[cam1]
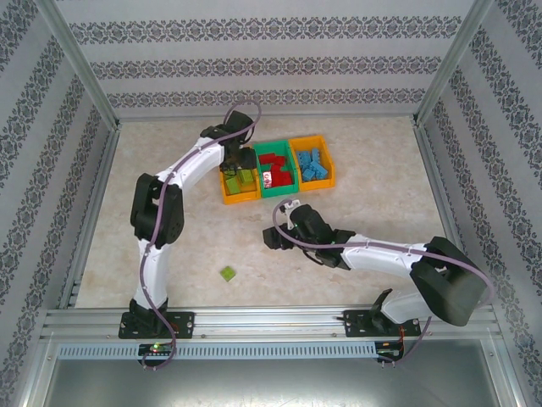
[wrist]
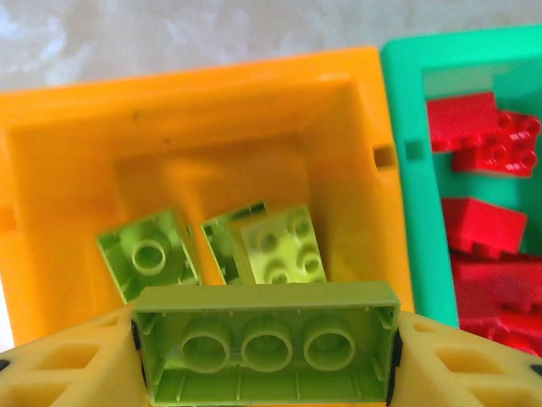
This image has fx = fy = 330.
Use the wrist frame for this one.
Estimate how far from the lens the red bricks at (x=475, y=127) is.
15.3 cm.
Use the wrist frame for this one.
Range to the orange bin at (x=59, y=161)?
11.2 cm.
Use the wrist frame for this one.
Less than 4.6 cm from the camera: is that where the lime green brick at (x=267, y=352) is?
No.
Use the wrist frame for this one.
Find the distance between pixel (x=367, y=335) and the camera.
8.1 cm.
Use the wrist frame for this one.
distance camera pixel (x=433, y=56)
10.3 cm.
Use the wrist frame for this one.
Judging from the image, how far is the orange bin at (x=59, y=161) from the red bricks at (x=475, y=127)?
17.3 cm.
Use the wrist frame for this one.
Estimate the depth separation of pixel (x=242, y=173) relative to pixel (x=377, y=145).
7.0 cm.
